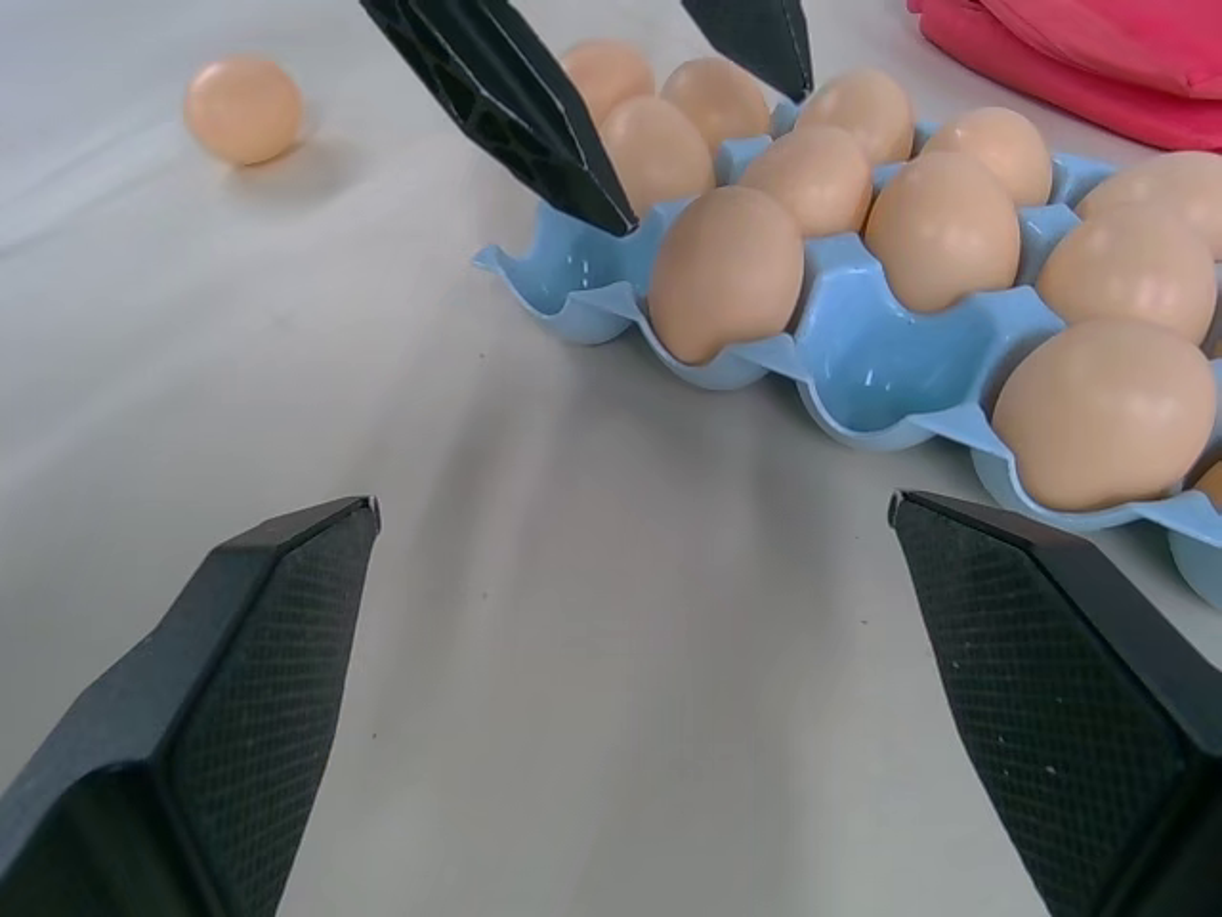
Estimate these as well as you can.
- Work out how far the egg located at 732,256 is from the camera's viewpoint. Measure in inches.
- around 7.5 inches
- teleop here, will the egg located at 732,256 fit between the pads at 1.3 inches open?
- no
